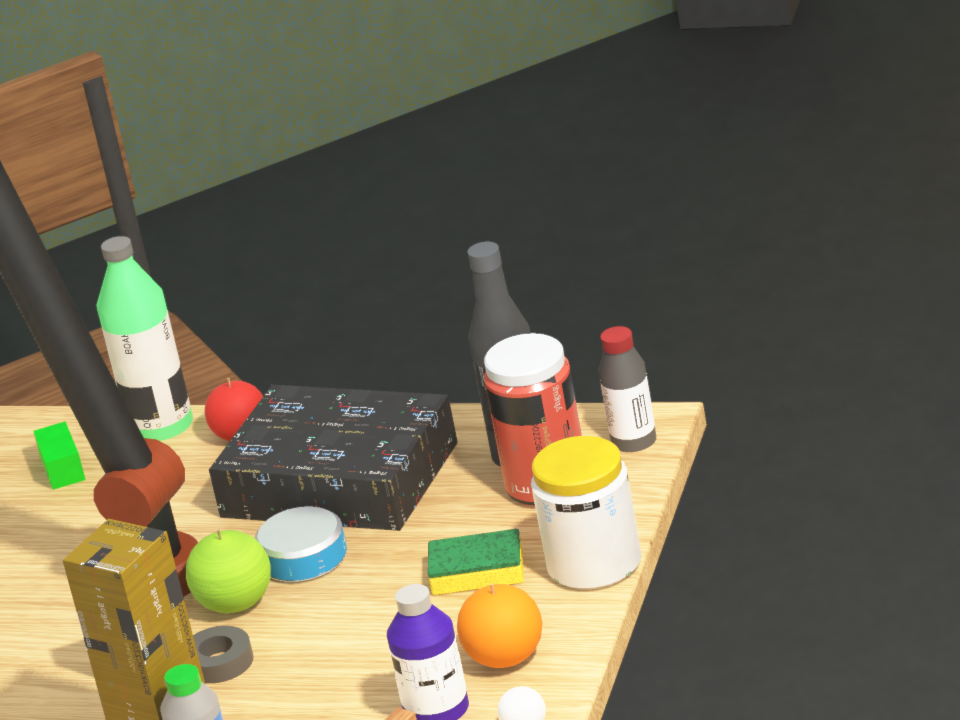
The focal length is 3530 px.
**Guess how far the sponge @ (475, 561) is from the lens. [metres]**
Looks like 3.28 metres.

**Work out how far the jar @ (528, 405) is from the bottle @ (625, 392). [metres]**
Around 0.13 metres.

**Is the jar @ (528, 405) at less than 6 metres from the camera?**
yes

**From this vantage point, how far off is point (608, 458)? [metres]**
About 3.22 metres from the camera.

**Next: point (52, 593) or point (584, 388), which is closer to the camera?**
Point (52, 593) is nearer.

